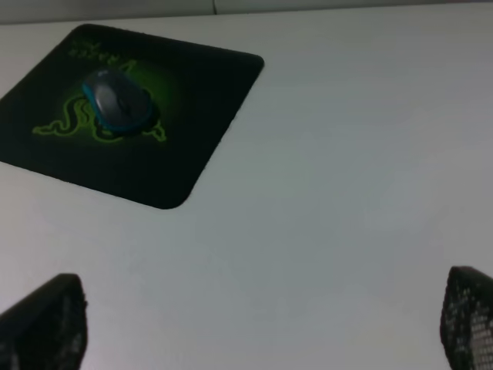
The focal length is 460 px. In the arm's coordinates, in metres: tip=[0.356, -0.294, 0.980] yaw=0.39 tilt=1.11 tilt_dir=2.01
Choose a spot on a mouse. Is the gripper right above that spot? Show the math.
Mouse: pixel (118, 99)
Spot straight below the gripper: below the picture
Offset right in the picture ≈ -0.154 m
Offset up in the picture ≈ 0.333 m
Picture right, in the arm's axes = (cos(yaw), sin(yaw)) = (cos(0.39), sin(0.39)) = (0.925, 0.380)
Picture up, in the arm's axes = (-sin(yaw), cos(yaw)) = (-0.380, 0.925)
Move = offset right · picture right + offset up · picture up = -0.154 · (0.925, 0.380) + 0.333 · (-0.380, 0.925) = (-0.269, 0.250) m
Goal = tip + move = (0.356, -0.294) + (-0.269, 0.250) = (0.087, -0.044) m
Length of the move = √((-0.269)² + 0.250²) = 0.367 m
Lined up (within 0.02 m)? 0.367 ≥ 0.02, so no
